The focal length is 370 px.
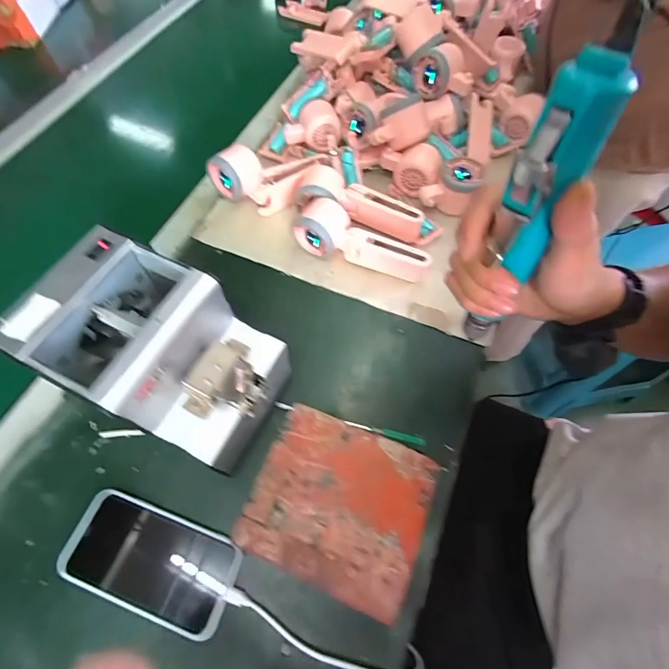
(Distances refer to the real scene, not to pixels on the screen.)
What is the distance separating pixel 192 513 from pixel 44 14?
3.088 feet

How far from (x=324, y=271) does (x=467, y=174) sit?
0.224 metres

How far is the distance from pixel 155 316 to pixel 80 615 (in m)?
0.258

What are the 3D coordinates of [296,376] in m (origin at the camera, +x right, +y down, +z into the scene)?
(-0.042, 0.046, 0.407)

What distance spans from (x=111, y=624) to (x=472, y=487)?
466 mm

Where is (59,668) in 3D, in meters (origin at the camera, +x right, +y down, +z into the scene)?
(-0.212, 0.258, 0.288)

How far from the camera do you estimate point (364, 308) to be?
0.449 metres

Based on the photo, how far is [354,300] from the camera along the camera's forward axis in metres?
0.456

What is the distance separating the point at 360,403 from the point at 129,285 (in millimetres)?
248

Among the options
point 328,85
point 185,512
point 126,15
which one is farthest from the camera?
point 126,15

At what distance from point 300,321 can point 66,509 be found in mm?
290

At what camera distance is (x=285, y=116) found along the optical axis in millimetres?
568

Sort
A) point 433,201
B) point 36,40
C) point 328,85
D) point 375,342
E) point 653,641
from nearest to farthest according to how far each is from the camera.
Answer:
point 653,641
point 375,342
point 433,201
point 328,85
point 36,40

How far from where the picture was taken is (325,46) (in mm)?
541

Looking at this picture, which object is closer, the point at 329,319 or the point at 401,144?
the point at 329,319

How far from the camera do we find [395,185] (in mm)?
519

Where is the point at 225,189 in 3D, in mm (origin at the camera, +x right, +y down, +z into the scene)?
(-146, -194, 500)

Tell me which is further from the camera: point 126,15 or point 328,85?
point 126,15

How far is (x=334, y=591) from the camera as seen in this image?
29.1 cm

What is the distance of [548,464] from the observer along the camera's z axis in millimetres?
463

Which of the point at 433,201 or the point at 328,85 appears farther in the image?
the point at 328,85

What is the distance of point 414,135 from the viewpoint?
1.636 feet

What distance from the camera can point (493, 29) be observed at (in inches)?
24.42
